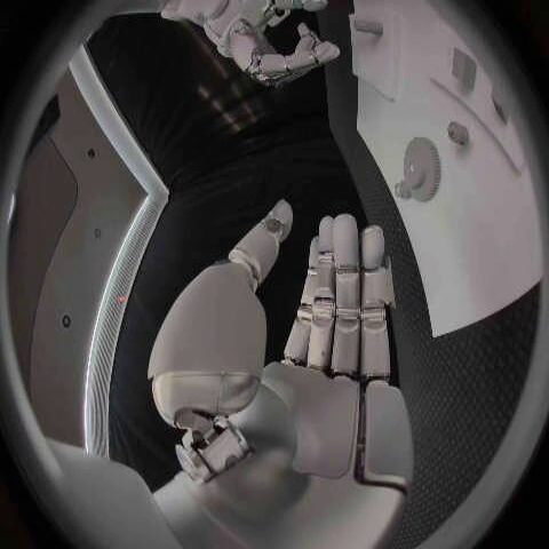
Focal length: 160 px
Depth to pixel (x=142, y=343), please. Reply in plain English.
The depth is 82.0 centimeters.
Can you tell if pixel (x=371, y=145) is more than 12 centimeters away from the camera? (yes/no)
Yes
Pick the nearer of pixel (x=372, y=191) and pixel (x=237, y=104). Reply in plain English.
Pixel (x=372, y=191) is closer.
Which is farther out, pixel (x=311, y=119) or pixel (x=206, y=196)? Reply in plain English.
Pixel (x=206, y=196) is further away.
